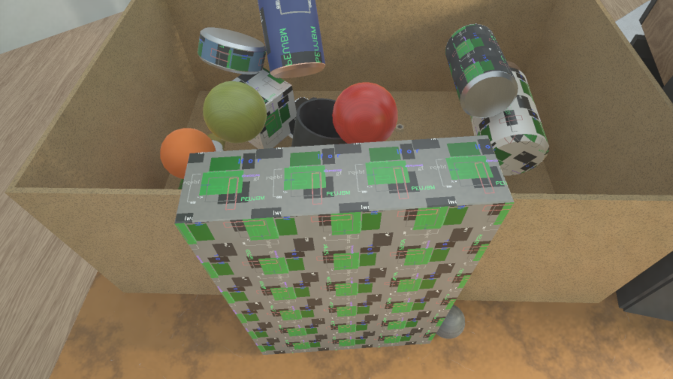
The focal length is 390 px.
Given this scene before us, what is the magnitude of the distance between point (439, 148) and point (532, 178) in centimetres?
41.8

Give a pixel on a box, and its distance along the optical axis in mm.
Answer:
(343, 236), 247 mm

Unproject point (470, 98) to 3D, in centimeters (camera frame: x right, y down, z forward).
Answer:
(16.0, -10.8, 46.9)

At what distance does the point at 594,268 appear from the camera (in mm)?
411

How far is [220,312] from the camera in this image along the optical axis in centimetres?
49.1

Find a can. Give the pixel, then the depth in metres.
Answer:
[231,50], 0.480 metres

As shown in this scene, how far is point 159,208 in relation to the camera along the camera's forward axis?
345 mm

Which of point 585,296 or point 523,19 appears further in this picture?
point 523,19

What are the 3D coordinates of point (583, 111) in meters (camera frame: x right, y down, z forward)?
(0.322, -0.101, 0.512)

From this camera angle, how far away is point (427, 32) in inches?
24.82

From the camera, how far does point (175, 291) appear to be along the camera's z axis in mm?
500

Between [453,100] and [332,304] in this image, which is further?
[453,100]

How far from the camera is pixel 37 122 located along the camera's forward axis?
2082mm

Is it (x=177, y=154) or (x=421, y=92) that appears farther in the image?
(x=421, y=92)

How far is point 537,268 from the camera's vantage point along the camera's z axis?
41.6 cm

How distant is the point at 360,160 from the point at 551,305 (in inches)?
15.03

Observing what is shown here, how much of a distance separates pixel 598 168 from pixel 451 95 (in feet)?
0.97

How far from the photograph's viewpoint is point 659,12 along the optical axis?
1.761 feet

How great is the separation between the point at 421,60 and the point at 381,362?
1.583 feet
